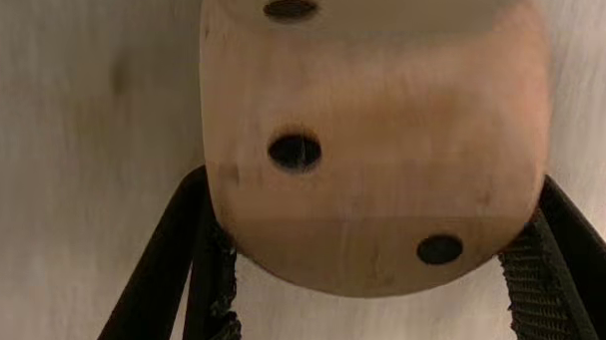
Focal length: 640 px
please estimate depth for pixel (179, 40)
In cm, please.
13.1 cm
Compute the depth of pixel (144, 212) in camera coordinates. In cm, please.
14.4 cm
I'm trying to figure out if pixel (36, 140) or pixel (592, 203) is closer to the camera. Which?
pixel (36, 140)
